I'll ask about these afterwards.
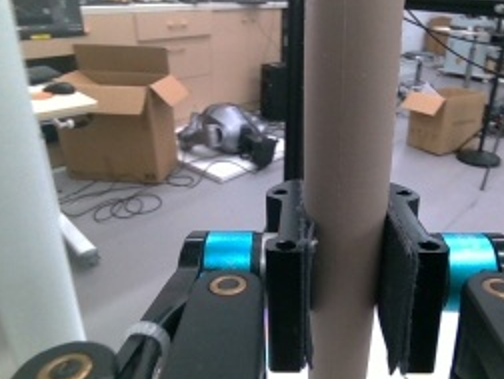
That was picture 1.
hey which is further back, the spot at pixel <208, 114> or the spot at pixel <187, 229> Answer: The spot at pixel <208, 114>
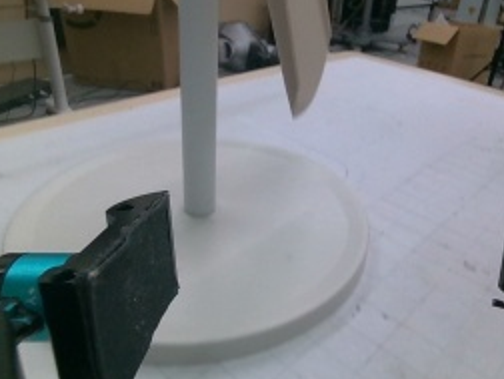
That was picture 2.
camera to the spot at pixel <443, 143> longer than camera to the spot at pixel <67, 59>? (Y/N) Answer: N
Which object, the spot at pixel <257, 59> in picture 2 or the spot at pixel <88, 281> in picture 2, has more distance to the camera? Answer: The spot at pixel <257, 59> in picture 2
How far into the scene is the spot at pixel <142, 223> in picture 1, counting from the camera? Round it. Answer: 2.1 meters
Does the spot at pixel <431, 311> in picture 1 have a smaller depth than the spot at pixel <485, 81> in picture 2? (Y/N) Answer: Y
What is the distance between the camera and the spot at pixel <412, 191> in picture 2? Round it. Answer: 0.3 meters
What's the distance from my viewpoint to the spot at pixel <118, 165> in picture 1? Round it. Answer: 2.4 meters
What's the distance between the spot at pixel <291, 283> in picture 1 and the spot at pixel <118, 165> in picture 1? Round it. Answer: 2.5 meters
